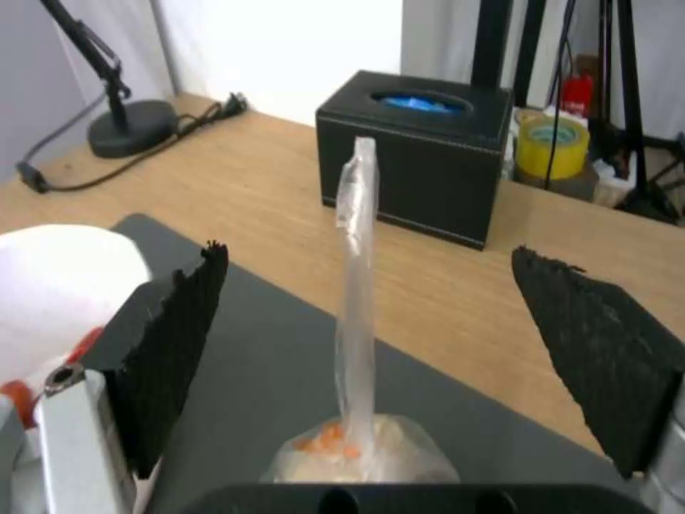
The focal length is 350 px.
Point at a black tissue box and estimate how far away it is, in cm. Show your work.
Position in the image: (439, 158)
Endpoints: (317, 139), (500, 171)
Size in pixels = sqrt((500 - 317)^2 + (171 - 139)^2) = 186 px
Real size ≈ 19.0 cm
Distance = focal length * real size / size in pixels = 350 * 19.0 / 186 = 35.8 cm
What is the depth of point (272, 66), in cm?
56.9
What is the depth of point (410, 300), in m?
0.34
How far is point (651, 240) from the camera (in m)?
0.37
